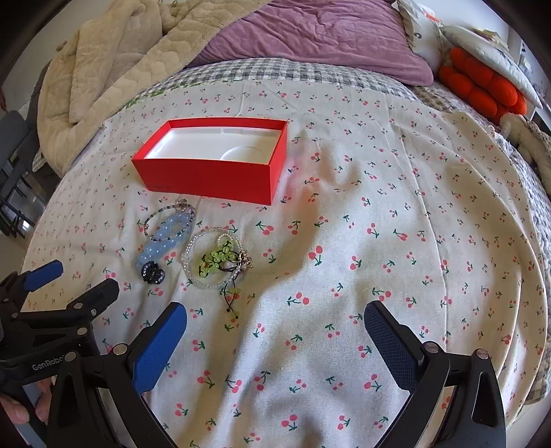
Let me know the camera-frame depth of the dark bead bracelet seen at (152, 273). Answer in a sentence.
It's 189 millimetres away.
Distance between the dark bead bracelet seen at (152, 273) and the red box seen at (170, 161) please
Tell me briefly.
Around 119 millimetres.
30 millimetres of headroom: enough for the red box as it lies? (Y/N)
N.
